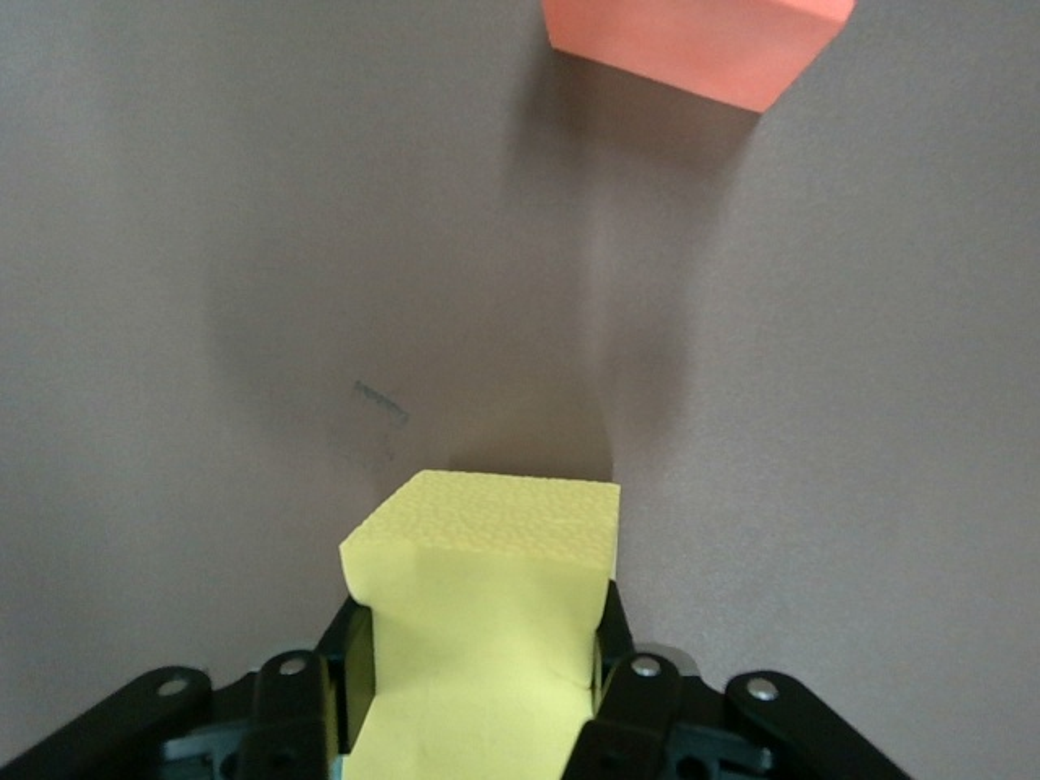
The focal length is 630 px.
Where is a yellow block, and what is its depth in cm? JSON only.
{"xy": [478, 569], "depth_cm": 12.8}
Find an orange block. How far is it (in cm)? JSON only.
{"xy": [735, 52], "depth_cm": 13.9}
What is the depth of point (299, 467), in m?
0.20
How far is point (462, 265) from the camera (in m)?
0.19
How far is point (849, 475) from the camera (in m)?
0.18
